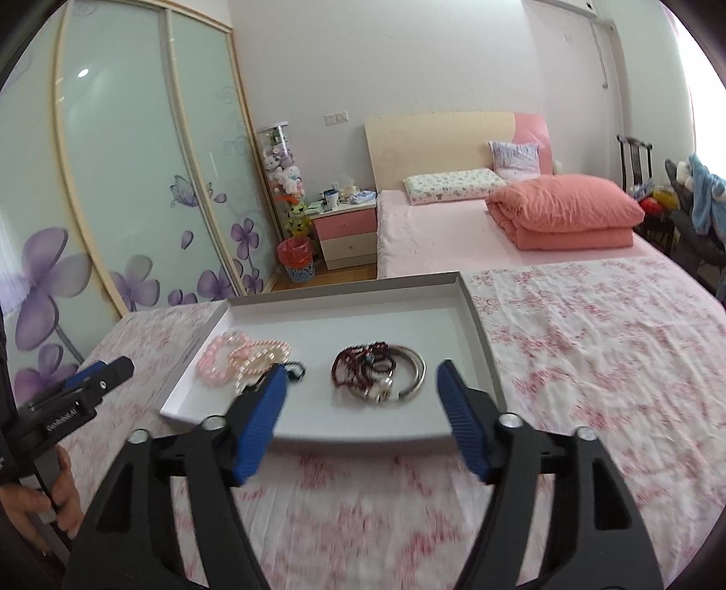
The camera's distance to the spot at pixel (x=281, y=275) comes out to 223.7 cm.
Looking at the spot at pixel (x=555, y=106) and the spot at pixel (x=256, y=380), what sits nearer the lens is the spot at pixel (x=256, y=380).
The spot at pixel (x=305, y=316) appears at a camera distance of 36.3 cm.
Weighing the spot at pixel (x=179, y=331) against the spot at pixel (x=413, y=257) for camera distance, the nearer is the spot at pixel (x=179, y=331).
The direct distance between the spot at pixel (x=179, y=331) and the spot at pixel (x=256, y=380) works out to 23.5 cm.
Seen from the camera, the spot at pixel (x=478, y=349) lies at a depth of 24.2 cm.
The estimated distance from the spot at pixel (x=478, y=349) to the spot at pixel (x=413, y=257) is 91.4 cm.
